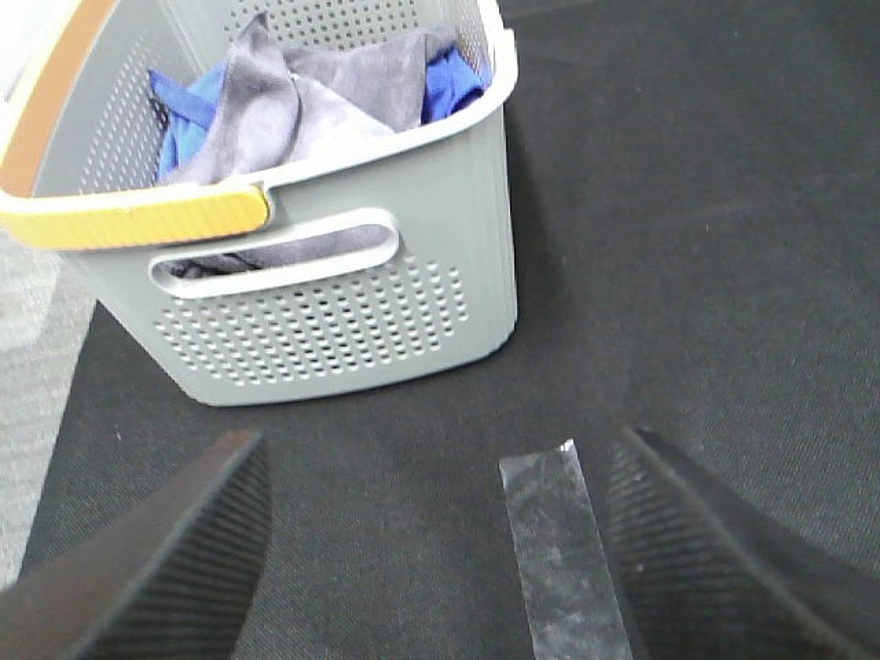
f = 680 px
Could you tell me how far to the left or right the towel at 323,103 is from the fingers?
Best guess: 77 millimetres to the left.
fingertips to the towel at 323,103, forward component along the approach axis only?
About 411 millimetres.
